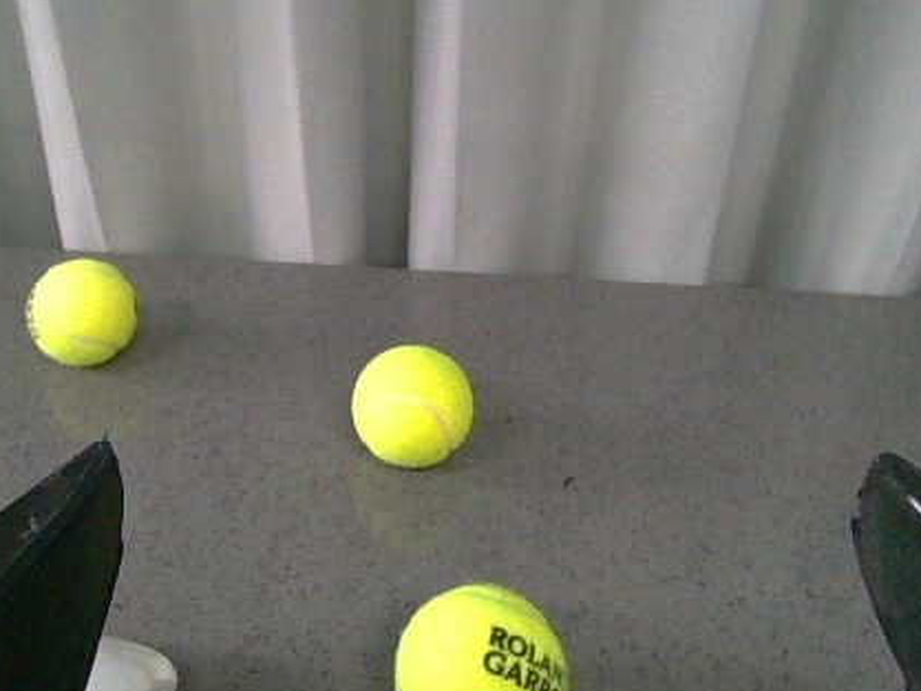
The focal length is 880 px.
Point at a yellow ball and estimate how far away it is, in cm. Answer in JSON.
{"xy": [482, 672], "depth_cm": 32.3}
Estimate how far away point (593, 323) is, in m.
0.636
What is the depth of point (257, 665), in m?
0.389
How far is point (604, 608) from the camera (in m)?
0.419
